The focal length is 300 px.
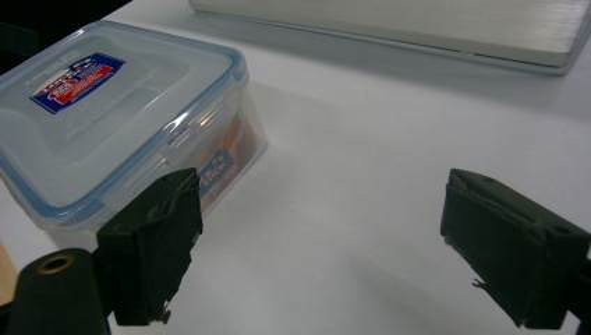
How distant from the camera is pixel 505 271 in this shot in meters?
0.07

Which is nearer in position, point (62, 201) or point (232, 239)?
point (62, 201)

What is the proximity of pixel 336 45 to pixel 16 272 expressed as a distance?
0.30 meters

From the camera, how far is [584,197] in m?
0.15

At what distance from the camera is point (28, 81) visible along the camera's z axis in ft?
0.66

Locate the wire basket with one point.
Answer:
[389,27]

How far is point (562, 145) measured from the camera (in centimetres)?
17.3

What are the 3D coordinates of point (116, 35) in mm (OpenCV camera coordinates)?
(-129, -95, 217)

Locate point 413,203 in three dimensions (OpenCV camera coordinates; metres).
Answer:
(0.067, 0.020, 0.173)

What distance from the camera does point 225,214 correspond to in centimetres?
19.3

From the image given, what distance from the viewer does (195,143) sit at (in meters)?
0.15

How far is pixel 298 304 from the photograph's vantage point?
0.497 feet

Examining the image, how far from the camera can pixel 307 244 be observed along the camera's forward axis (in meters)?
0.17

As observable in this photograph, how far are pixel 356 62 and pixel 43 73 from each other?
0.23 m

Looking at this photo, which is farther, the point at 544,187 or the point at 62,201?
the point at 544,187

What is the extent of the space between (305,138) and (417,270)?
0.366 feet

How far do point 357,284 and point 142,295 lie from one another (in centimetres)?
11.2

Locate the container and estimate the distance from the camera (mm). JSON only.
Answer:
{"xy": [119, 110], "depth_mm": 158}
